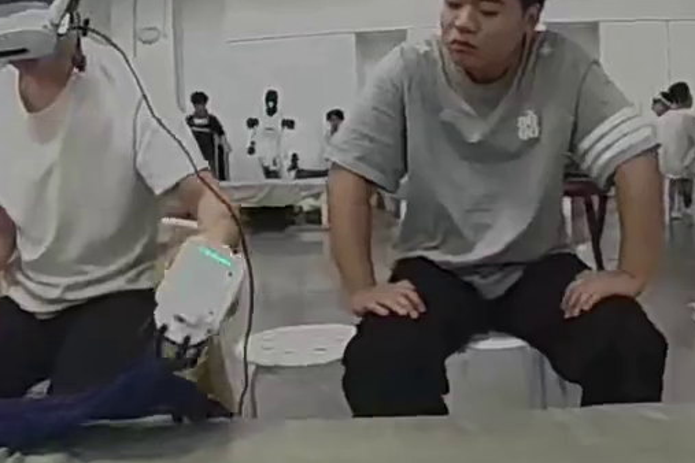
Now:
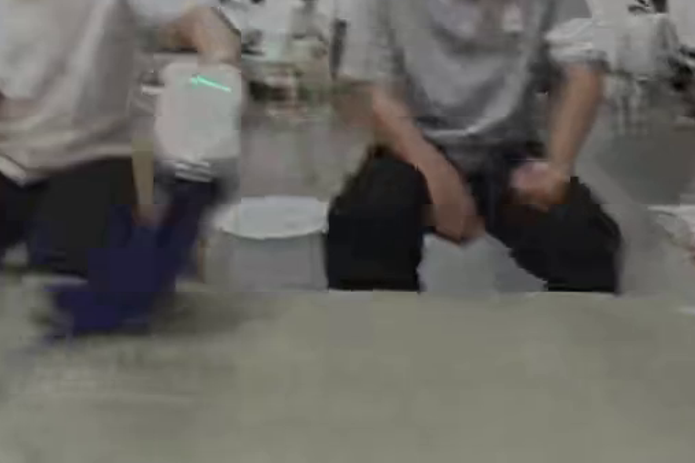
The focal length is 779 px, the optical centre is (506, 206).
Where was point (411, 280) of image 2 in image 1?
[437, 405]
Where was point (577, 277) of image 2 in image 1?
[614, 387]
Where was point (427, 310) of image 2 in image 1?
[449, 436]
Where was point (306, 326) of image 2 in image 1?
[324, 460]
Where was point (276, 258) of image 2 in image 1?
[300, 386]
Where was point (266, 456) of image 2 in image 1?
out of view
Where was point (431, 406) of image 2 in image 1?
out of view
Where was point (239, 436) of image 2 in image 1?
out of view
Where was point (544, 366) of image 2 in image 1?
out of view
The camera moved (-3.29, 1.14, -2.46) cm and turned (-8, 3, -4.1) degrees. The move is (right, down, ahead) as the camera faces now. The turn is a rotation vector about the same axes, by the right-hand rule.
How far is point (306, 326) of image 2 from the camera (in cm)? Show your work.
Same point in image 1: (324, 460)
Lens distortion: too large to triangulate
Estimated depth ≈ 97.1 cm
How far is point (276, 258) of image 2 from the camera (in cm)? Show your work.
Same point in image 1: (300, 386)
Lens distortion: too large to triangulate
Estimated depth ≈ 149.2 cm
